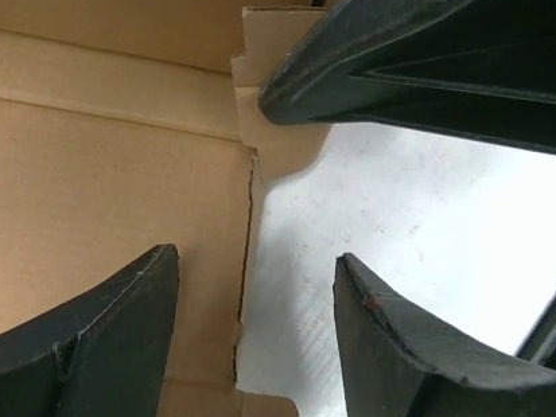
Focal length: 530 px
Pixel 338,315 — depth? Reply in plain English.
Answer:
In camera coordinates, pixel 338,315 has a depth of 138 mm.
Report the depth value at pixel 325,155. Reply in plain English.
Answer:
The distance from the camera to pixel 325,155 is 198 mm.
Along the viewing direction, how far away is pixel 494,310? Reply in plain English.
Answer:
The camera sees pixel 494,310 at a depth of 203 mm.
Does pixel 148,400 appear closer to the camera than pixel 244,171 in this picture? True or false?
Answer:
true
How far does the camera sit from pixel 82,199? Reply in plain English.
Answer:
The distance from the camera to pixel 82,199 comes out to 177 mm.
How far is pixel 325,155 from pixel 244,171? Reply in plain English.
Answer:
The actual distance between pixel 325,155 and pixel 244,171 is close to 32 mm.
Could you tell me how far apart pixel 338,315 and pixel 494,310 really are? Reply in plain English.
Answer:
The distance separating pixel 338,315 and pixel 494,310 is roughly 94 mm.
